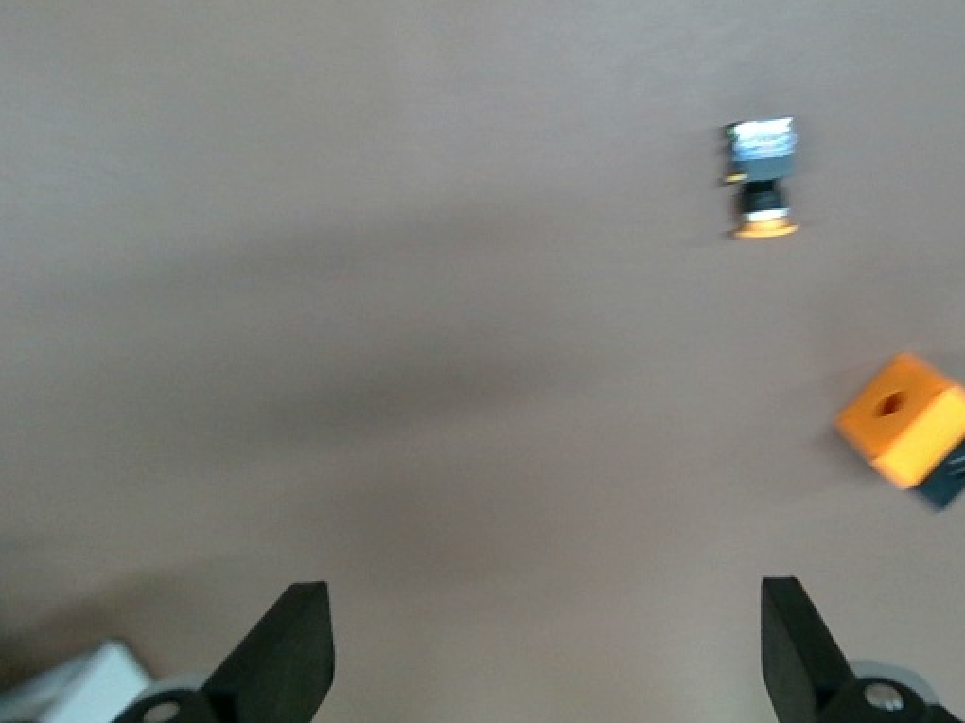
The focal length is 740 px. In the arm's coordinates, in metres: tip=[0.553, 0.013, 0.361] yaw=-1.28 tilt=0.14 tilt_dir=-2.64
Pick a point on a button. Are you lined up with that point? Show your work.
Button: pixel (763, 178)
Where the gripper would land: (558, 282)
Gap right in the image ≈ 0.135 m
Gap up in the image ≈ 0.071 m
Image right, in the arm's axes = (cos(yaw), sin(yaw)) = (cos(-1.28), sin(-1.28)) = (0.287, -0.958)
Image up, in the arm's axes = (-sin(yaw), cos(yaw)) = (0.958, 0.287)
Move = gap right × image right + gap up × image up = 0.135 × (0.287, -0.958) + 0.071 × (0.958, 0.287) = (0.107, -0.109) m
Target = tip + move = (0.553, 0.013) + (0.107, -0.109) = (0.660, -0.096) m
Distance to move = √(0.107² + (-0.109)²) = 0.153 m
Lined up (within 0.02 m)? 0.153 ≥ 0.02, so no
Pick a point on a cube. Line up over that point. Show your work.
Cube: pixel (912, 426)
Where the gripper would land: (558, 282)
Gap right in the image ≈ 0.231 m
Gap up in the image ≈ -0.088 m
Image right, in the arm's axes = (cos(yaw), sin(yaw)) = (cos(-1.28), sin(-1.28)) = (0.287, -0.958)
Image up, in the arm's axes = (-sin(yaw), cos(yaw)) = (0.958, 0.287)
Move = gap right × image right + gap up × image up = 0.231 × (0.287, -0.958) + (-0.088) × (0.958, 0.287) = (-0.018, -0.247) m
Target = tip + move = (0.553, 0.013) + (-0.018, -0.247) = (0.535, -0.234) m
Distance to move = √((-0.018)² + (-0.247)²) = 0.248 m
Lined up already (within 0.02 m)? 0.248 ≥ 0.02, so no
